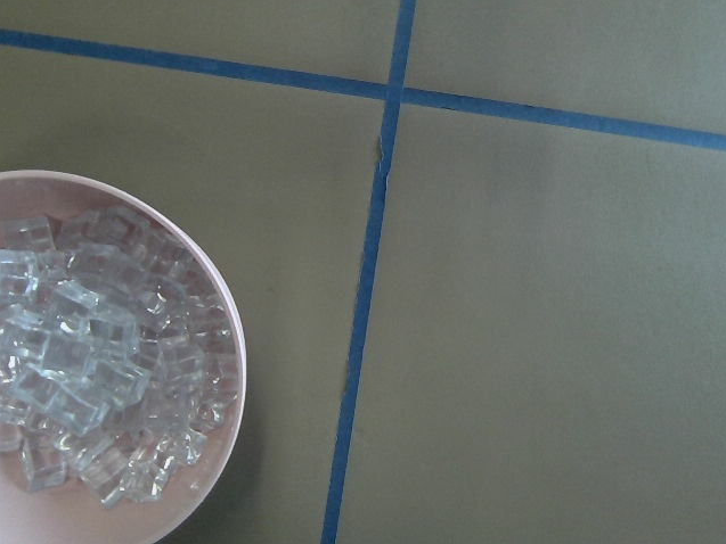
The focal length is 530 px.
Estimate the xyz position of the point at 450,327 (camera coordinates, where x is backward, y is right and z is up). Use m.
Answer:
(-0.356, 0.059, -0.037)

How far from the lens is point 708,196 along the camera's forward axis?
34.9cm

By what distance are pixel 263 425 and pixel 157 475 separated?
0.250 ft

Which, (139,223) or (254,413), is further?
(254,413)

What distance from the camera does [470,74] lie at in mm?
343

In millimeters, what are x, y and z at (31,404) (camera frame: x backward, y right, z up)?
(-301, -190, -76)

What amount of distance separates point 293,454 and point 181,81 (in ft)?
0.856

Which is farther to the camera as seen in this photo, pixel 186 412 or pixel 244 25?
pixel 244 25

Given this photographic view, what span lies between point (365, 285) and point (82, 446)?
0.194m

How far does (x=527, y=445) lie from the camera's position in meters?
0.362

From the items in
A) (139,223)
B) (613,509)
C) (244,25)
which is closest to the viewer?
(139,223)

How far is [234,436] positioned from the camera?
0.860 feet

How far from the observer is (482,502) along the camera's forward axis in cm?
36.5

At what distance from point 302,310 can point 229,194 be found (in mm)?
91

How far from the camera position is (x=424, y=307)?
1.164 feet

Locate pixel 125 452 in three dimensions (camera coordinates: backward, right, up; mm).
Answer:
(-307, -138, -105)

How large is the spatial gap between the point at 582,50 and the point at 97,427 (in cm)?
38.0

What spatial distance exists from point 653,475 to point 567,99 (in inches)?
10.38

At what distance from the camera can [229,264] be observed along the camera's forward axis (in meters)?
0.353

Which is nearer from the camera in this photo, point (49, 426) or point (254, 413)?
point (49, 426)

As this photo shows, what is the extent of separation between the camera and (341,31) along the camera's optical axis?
0.341 metres

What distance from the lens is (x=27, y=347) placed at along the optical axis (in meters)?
0.297

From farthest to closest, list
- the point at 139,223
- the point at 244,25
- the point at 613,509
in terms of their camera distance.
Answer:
the point at 613,509, the point at 244,25, the point at 139,223
